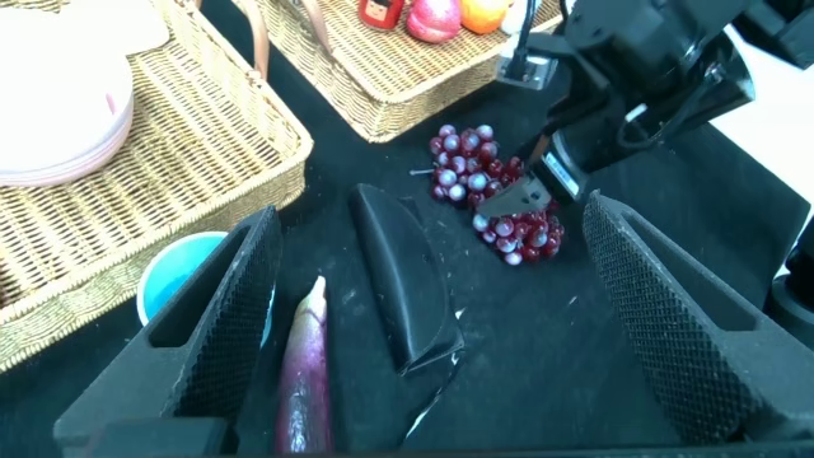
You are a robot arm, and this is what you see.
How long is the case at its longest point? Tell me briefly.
That's around 16.5 cm.
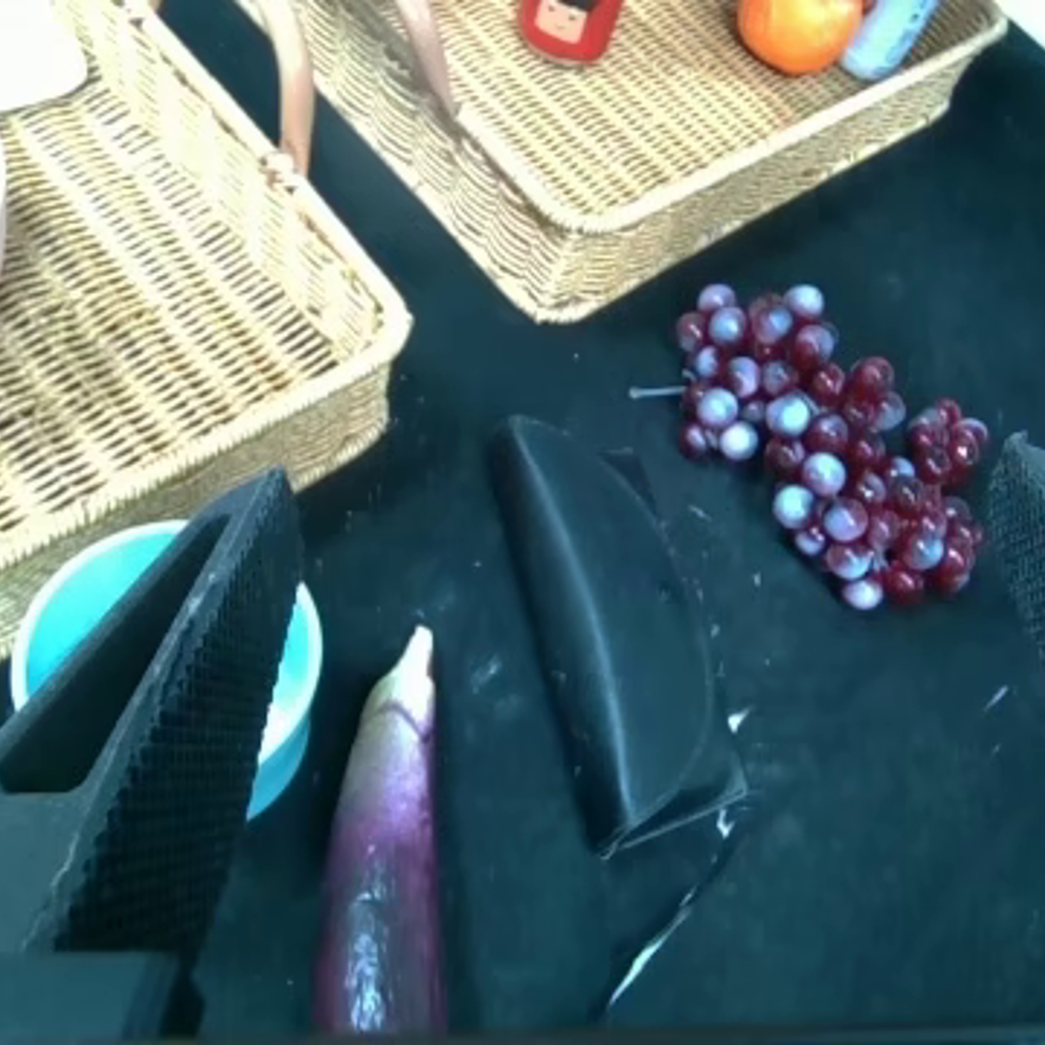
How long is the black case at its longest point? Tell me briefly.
That's around 16.8 cm.
